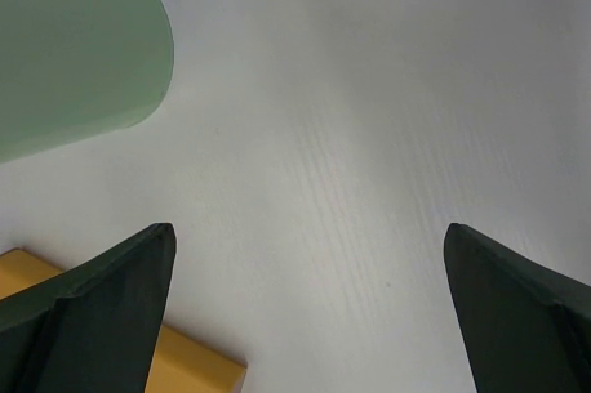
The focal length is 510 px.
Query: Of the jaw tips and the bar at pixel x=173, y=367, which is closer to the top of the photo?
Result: the jaw tips
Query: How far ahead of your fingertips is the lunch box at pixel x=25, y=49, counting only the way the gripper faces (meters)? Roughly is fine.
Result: 0.09 meters
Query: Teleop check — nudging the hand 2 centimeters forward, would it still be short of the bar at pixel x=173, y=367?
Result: yes
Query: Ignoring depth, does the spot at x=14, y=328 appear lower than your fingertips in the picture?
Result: yes
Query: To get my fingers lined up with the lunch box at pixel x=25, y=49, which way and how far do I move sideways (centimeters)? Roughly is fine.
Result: left 11 centimeters
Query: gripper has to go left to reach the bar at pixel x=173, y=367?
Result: yes
